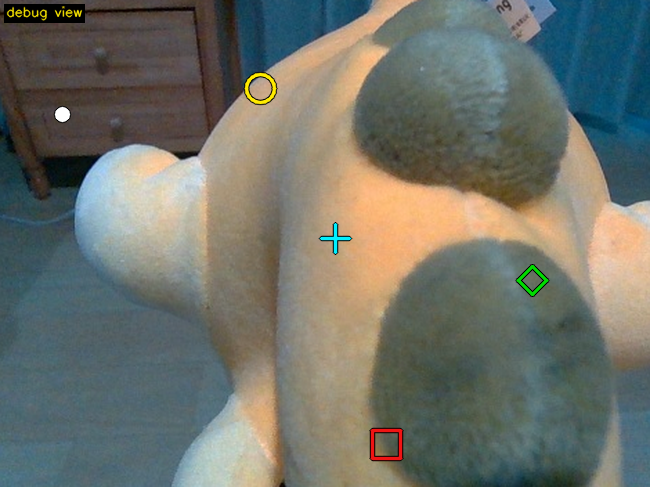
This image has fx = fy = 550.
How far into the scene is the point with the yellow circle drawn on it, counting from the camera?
It's 0.127 m away.
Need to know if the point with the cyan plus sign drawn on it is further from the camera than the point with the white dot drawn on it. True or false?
False.
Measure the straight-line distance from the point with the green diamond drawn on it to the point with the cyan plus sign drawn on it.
0.022 m or so.
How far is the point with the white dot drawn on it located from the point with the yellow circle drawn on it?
Approximately 1.200 m.
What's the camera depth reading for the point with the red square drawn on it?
It's 0.055 m away.
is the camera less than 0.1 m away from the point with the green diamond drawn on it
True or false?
True.
